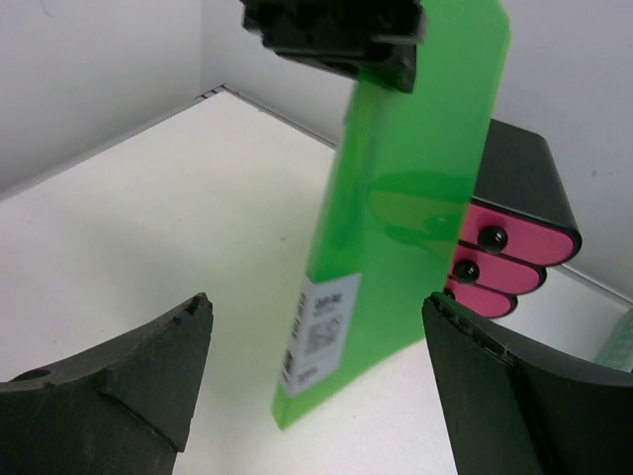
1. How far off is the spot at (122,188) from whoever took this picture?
53.4 centimeters.
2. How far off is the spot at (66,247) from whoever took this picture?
45.5 centimeters.
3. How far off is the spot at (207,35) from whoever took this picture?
78.5 centimeters.
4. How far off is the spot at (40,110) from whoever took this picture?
57.4 centimeters.
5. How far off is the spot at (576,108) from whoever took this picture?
55.5 centimeters.
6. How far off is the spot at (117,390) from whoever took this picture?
7.9 centimeters.
